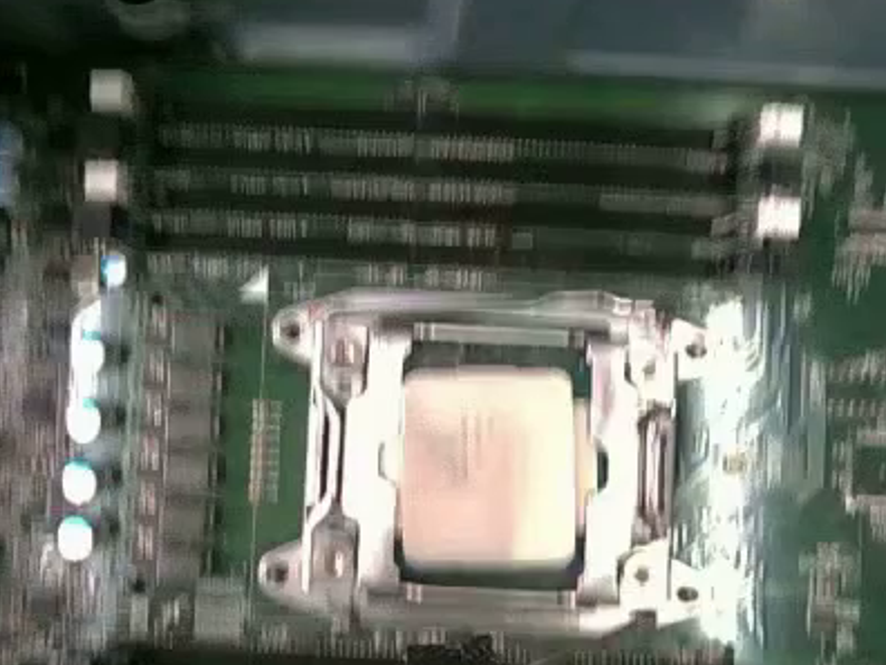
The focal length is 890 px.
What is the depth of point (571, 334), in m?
0.20
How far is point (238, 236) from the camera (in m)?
0.21
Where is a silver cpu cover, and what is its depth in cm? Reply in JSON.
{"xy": [491, 478], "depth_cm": 19.7}
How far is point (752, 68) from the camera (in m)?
0.20
